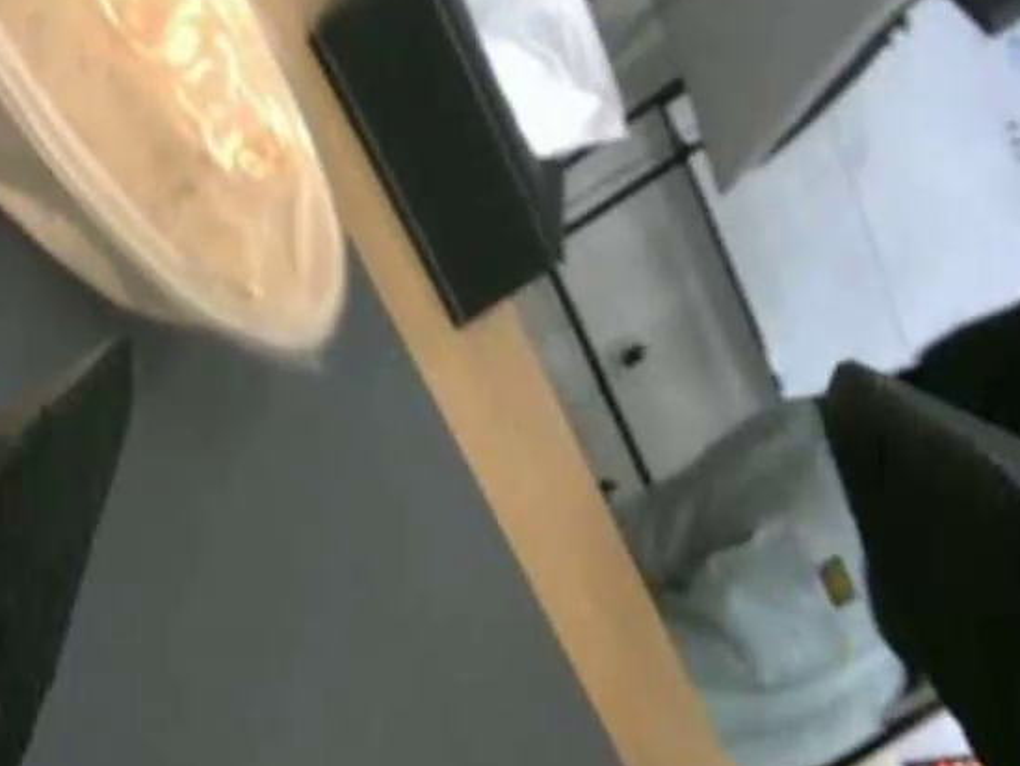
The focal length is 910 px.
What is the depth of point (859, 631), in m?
1.240
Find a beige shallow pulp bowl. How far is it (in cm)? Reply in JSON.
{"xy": [112, 77], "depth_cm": 34.6}
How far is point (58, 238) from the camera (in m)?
0.318
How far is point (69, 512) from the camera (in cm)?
10.9
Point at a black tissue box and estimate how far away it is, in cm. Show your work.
Pixel: (439, 158)
Endpoints: (366, 152), (499, 90)
Apparent size = √((499 - 366)² + (152 - 90)²) = 147 px
True size ≈ 9.4 cm
Distance from the camera = focal length · true size / apparent size = 910 · 9.4 / 147 = 58.2 cm
